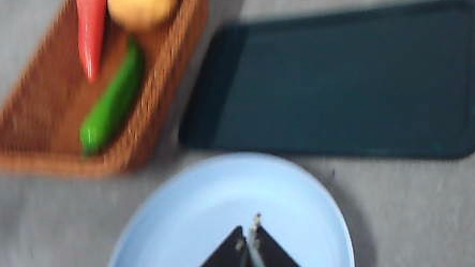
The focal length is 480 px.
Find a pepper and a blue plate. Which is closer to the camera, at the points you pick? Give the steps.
Pepper: pixel (103, 122), depth ~ 47.1 cm
Blue plate: pixel (187, 219), depth ~ 41.9 cm
Depths: 41.9 < 47.1
Answer: blue plate
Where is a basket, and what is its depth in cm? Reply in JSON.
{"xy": [31, 136], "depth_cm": 51.9}
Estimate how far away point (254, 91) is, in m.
0.460
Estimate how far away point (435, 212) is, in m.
0.340
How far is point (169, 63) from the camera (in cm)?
44.3
